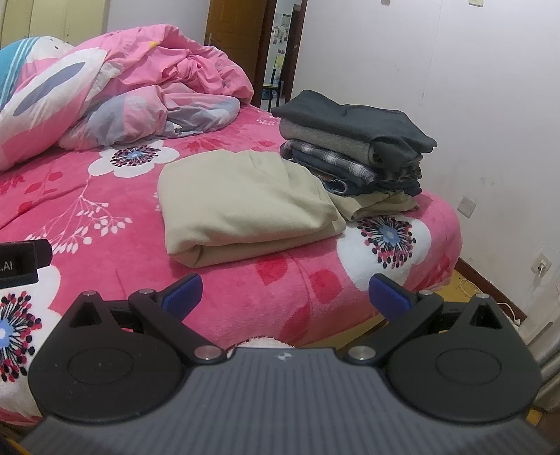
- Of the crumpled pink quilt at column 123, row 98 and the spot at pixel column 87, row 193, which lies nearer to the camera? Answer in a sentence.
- From the camera's viewpoint, the closer of the crumpled pink quilt at column 123, row 98 and the spot at pixel column 87, row 193 is the spot at pixel column 87, row 193.
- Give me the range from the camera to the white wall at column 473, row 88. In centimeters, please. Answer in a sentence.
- The z-distance from the camera to the white wall at column 473, row 88 is 89.0cm.
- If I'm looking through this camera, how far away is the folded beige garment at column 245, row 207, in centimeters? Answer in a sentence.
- The distance from the camera to the folded beige garment at column 245, row 207 is 32.5cm.
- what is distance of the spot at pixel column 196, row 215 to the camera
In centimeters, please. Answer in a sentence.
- The range from the camera to the spot at pixel column 196, row 215 is 29.5cm.
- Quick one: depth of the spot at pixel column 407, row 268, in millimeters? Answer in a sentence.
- From where the picture was taken, the spot at pixel column 407, row 268 is about 435mm away.
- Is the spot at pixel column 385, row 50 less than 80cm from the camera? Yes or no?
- No.
